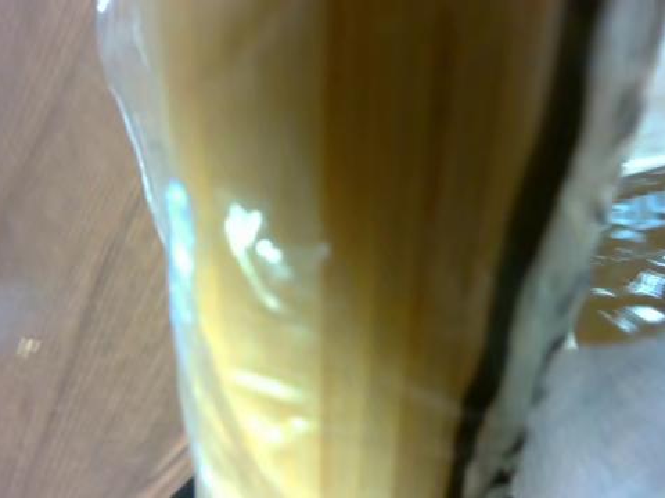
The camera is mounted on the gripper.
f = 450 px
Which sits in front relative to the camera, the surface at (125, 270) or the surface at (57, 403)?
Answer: the surface at (125, 270)
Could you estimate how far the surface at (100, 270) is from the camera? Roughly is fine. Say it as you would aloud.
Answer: thirty centimetres
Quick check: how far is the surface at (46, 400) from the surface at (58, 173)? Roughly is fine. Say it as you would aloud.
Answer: eighteen centimetres
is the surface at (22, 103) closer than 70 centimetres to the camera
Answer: yes
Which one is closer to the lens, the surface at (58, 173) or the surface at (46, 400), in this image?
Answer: the surface at (58, 173)
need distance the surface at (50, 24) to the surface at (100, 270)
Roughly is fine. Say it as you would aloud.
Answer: sixteen centimetres
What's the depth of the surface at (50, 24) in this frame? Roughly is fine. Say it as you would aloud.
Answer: twenty-nine centimetres
